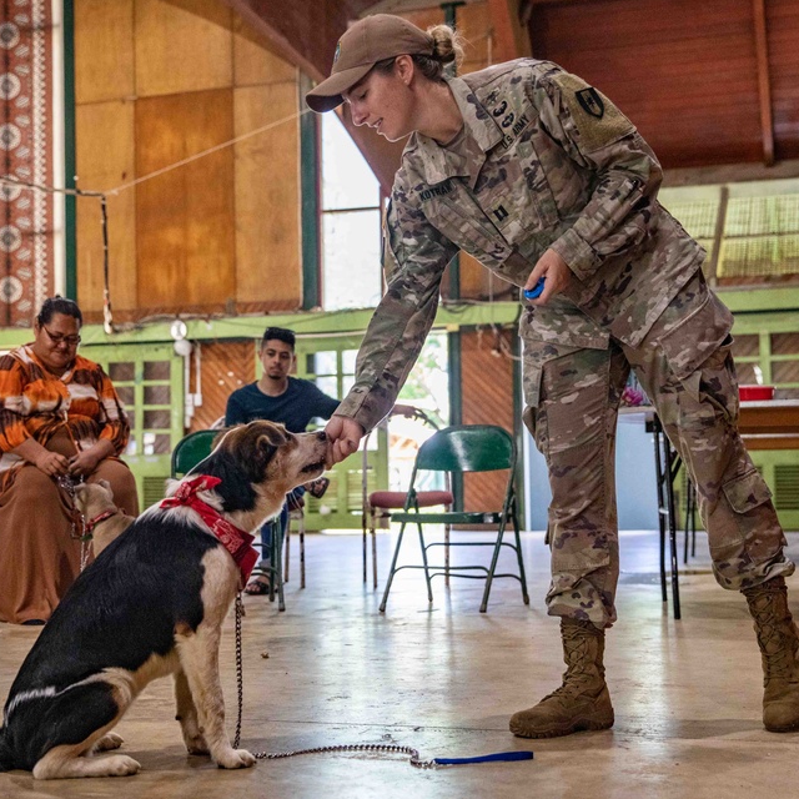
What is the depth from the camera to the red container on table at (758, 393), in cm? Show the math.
Edge pixels: (738, 393), (774, 392)
Actual size across the view ≈ 16.4 cm
Size in the image = sqrt((774 - 738)^2 + (393 - 392)^2) = 36 px
Focal length ≈ 1150 px
Distance = focal length * actual size / size in the image = 1150 * 16.4 / 36 = 523.9 cm
